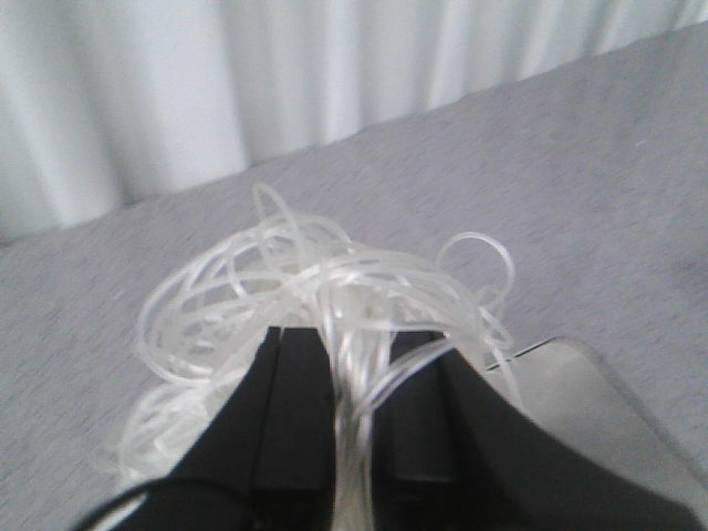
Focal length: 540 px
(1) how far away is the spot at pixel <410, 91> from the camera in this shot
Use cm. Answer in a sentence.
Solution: The depth of the spot at pixel <410, 91> is 60.6 cm.
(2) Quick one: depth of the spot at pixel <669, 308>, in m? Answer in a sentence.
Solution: The camera sees the spot at pixel <669, 308> at a depth of 0.412 m.
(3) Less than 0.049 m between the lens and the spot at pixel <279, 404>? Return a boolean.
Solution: False
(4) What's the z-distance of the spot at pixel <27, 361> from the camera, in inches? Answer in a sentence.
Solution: The distance from the camera to the spot at pixel <27, 361> is 15.4 in.
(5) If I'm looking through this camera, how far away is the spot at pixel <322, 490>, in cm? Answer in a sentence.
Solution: In camera coordinates, the spot at pixel <322, 490> has a depth of 7.2 cm.
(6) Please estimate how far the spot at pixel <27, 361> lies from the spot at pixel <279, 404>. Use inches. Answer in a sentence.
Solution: Measured point to point, the spot at pixel <27, 361> and the spot at pixel <279, 404> are 15.0 in apart.
